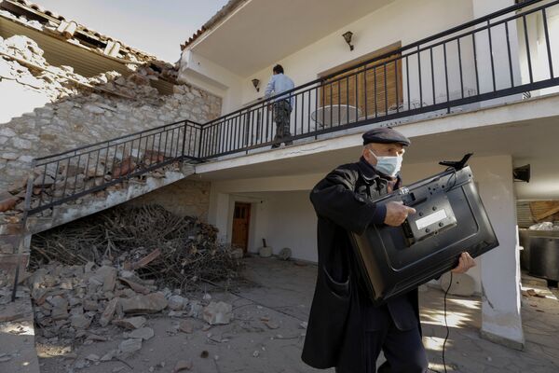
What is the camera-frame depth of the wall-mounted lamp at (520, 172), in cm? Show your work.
Opposite edges: (527, 164), (527, 182)
Physical span across the line of sight ~ 28.7 cm
Apparent span = 182 - 164 = 18 px
Focal length ~ 270 px
Depth = focal length * physical span / apparent span = 270 * 28.7 / 18 = 430.5 cm
